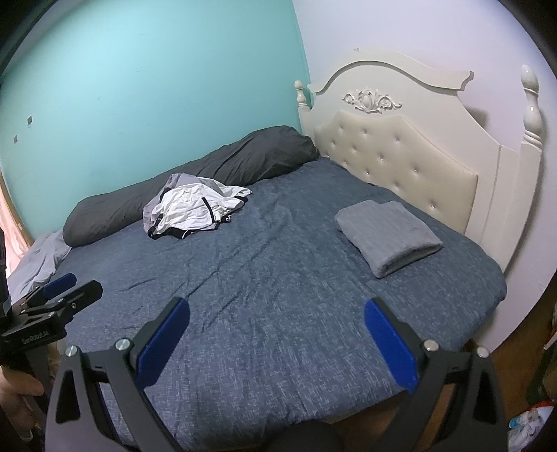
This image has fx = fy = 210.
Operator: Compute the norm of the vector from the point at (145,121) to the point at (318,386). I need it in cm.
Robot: 159.1 cm
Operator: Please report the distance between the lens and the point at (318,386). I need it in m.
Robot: 0.319 m
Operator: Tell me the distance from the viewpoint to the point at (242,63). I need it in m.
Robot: 1.035 m
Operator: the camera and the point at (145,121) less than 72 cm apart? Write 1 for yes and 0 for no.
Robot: 0
